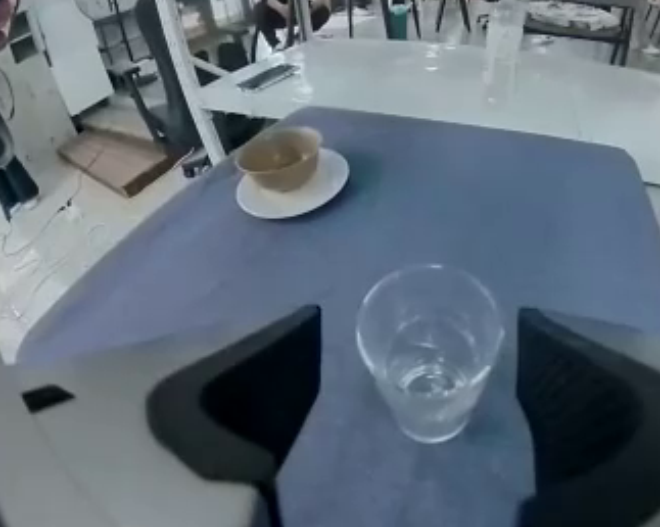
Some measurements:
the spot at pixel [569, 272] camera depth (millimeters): 240
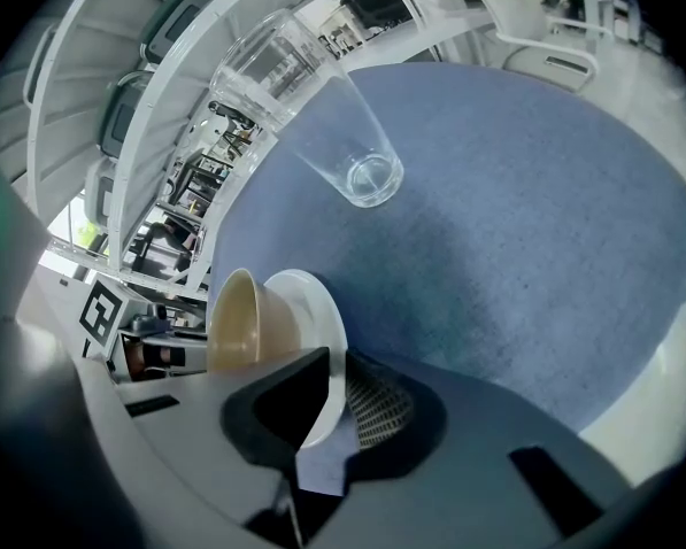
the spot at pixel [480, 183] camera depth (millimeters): 87
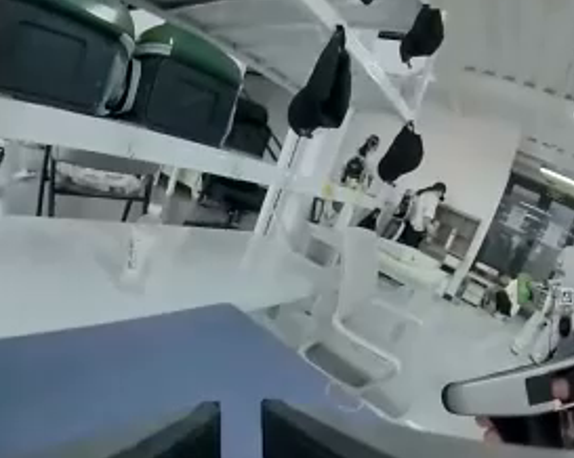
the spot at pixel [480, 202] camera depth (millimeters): 4263
